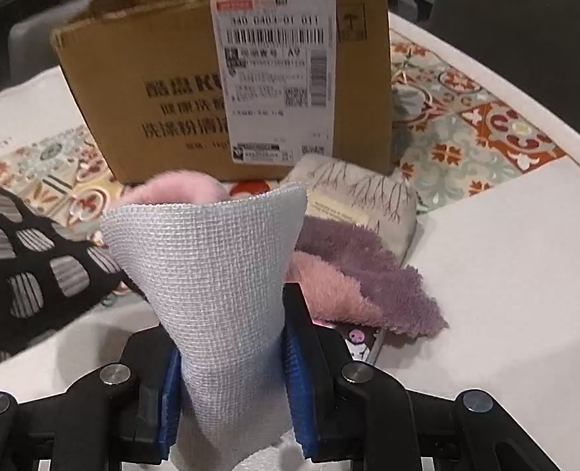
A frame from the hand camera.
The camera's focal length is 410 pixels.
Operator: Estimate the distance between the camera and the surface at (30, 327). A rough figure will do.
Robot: Somewhere near 13 centimeters.
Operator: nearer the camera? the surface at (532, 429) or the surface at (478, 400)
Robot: Looks like the surface at (478, 400).
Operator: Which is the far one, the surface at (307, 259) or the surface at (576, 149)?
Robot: It's the surface at (576, 149).
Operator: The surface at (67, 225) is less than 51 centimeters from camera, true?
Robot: Yes
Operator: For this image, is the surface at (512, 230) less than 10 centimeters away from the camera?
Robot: No
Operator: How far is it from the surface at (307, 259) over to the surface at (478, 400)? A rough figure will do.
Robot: Roughly 14 centimeters in a straight line.
